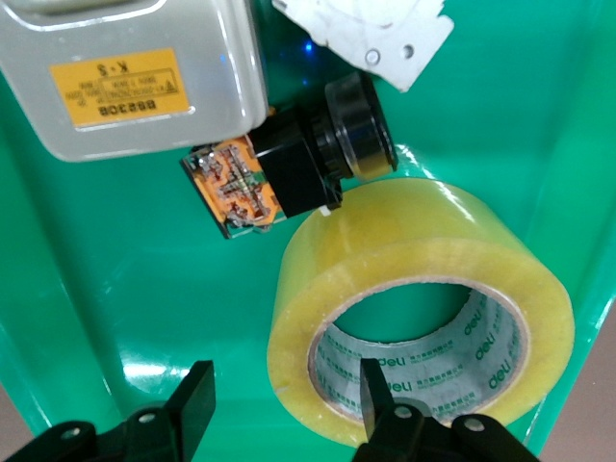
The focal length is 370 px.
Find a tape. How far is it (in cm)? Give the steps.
Position in the image: (414, 231)
Edges: (272, 327), (562, 286)
Apparent size = sqrt((562 - 272)^2 + (327 - 286)^2) = 293 px
True size ≈ 9.5 cm
Depth = focal length * true size / apparent size = 370 * 9.5 / 293 = 12.0 cm
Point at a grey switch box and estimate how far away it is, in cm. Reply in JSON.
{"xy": [126, 77], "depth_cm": 8.7}
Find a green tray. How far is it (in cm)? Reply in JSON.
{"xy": [115, 289], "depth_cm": 17.8}
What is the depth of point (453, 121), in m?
0.14
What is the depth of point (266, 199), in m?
0.13
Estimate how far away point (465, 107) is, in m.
0.14
